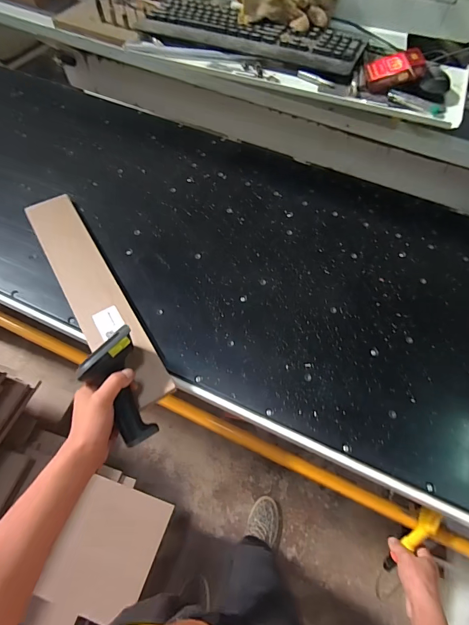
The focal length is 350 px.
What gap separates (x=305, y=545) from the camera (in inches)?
50.63

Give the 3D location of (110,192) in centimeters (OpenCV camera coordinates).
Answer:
(-27.2, -26.7, 78.1)

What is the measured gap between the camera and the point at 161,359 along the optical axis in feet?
1.906

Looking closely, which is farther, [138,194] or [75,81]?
[75,81]

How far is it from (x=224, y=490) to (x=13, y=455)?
0.736 meters

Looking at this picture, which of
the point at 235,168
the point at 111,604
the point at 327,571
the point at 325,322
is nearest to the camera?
the point at 325,322

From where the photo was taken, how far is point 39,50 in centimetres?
135.3

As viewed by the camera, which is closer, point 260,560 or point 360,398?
point 360,398

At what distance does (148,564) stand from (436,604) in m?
0.802

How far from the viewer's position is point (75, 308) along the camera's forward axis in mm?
612

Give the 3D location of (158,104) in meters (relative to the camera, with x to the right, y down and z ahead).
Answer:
(-0.272, -0.752, 1.254)

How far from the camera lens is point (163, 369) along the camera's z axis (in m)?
0.573

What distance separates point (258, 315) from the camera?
62.8cm

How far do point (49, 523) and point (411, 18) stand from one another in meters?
0.999

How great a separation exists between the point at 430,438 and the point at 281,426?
22.8cm

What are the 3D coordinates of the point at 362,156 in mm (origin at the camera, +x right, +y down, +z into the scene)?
(393, -479, 1032)

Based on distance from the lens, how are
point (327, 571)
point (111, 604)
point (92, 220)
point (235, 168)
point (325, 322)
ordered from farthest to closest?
1. point (327, 571)
2. point (111, 604)
3. point (235, 168)
4. point (92, 220)
5. point (325, 322)

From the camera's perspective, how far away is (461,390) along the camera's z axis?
56.5 centimetres

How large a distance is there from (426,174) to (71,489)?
1.143 m

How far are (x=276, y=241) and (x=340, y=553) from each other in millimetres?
1171

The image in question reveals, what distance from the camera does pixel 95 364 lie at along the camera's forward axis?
1.626ft

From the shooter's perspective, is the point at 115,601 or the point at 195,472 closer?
the point at 115,601

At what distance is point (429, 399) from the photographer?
0.555m
